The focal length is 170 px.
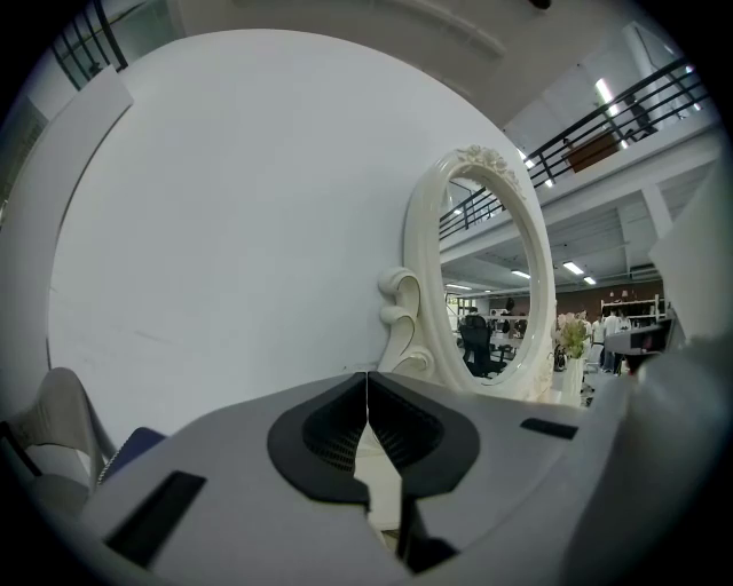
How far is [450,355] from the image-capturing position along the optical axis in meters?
0.266

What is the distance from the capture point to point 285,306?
10.24 inches

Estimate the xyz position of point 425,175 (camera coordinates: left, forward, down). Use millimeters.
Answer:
(-125, 312, -245)

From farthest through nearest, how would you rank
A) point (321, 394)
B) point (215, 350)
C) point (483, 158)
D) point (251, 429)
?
1. point (483, 158)
2. point (215, 350)
3. point (321, 394)
4. point (251, 429)

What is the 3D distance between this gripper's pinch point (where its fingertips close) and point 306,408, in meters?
0.056

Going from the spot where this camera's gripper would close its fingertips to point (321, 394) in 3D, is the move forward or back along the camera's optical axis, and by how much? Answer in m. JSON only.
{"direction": "back", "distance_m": 0.032}

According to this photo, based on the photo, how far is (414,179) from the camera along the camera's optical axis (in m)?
0.348

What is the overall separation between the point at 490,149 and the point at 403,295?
0.545 meters

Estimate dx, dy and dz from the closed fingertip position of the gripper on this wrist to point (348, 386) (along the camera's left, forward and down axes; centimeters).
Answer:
(1.7, -2.1, -0.1)

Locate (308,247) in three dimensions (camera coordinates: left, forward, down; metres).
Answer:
(0.095, 0.278, -0.074)

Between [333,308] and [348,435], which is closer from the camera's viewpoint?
[348,435]

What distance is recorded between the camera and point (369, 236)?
30.7 cm

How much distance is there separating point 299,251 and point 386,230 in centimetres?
16.3

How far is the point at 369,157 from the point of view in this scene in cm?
32.5

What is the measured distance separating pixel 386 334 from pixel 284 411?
24.8 centimetres

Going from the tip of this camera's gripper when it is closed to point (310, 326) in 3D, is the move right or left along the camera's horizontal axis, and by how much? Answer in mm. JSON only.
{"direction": "left", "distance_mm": 95}

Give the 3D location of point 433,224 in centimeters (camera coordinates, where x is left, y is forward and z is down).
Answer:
(-12.1, 28.5, -12.0)

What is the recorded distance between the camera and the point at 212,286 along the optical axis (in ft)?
0.757

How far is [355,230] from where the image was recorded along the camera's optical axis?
0.301 metres

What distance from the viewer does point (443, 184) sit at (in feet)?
1.009

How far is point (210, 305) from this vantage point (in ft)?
0.746

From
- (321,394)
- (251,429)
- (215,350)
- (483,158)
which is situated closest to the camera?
(251,429)

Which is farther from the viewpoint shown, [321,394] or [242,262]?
[242,262]

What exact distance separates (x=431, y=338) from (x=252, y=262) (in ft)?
1.033

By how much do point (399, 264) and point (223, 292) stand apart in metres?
0.308

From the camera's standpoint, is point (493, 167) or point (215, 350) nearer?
point (215, 350)

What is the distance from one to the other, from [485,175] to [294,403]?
2.076ft
